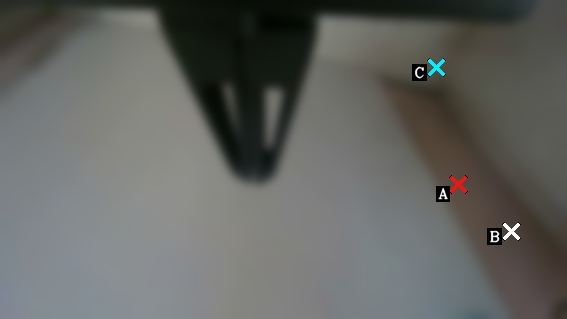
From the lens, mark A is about 74 cm away.
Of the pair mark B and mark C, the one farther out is mark C.
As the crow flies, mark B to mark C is 63 cm.
